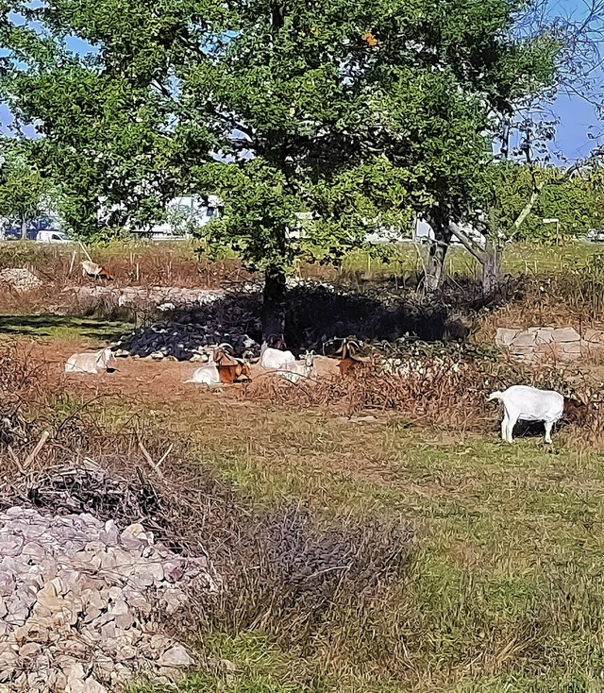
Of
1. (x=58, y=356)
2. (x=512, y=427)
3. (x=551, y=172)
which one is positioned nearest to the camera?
(x=512, y=427)

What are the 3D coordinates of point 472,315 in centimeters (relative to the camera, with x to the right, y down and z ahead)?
(306, -55, 1895)

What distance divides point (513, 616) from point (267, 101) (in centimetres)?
845

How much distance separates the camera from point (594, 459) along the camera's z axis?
396 inches

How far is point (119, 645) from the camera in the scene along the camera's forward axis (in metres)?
4.90

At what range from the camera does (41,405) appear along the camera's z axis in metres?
9.81

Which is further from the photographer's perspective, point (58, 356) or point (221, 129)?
point (58, 356)

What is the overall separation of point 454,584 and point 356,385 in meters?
6.61

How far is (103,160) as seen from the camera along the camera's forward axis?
526 inches

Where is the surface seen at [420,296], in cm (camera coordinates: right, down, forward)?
(236, -99, 2100)

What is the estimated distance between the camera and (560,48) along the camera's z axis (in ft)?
55.2

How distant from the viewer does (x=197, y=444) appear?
9781 mm

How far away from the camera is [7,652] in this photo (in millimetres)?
4676

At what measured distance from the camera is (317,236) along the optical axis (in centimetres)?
1302

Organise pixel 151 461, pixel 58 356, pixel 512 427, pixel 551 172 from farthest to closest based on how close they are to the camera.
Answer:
pixel 551 172 → pixel 58 356 → pixel 512 427 → pixel 151 461

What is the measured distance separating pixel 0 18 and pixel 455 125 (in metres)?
7.42

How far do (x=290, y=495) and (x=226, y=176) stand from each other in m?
5.82

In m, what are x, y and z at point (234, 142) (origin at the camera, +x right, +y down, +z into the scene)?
(-0.89, -2.71, 13.98)

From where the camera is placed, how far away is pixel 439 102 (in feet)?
44.9

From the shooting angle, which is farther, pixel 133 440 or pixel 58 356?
pixel 58 356

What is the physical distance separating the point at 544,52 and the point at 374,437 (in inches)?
329

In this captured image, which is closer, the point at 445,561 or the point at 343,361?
the point at 445,561

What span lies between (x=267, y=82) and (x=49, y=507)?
25.7ft
